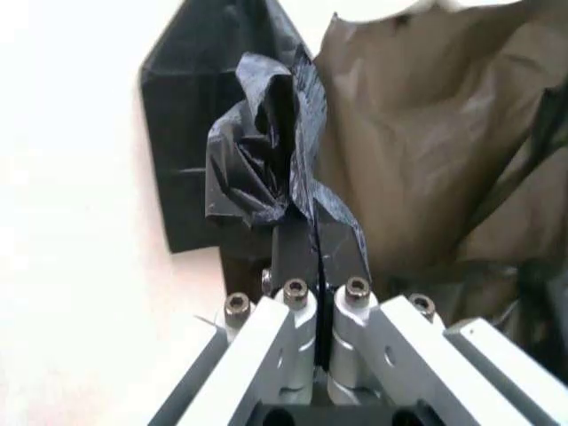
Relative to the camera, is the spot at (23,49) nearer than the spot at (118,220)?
Yes.

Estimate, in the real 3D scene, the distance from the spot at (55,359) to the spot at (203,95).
45.8 centimeters.

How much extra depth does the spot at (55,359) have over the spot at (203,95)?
7.5 centimeters.

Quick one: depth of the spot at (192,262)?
58.6 centimeters.

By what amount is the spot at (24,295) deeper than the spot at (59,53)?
8.5 centimeters.

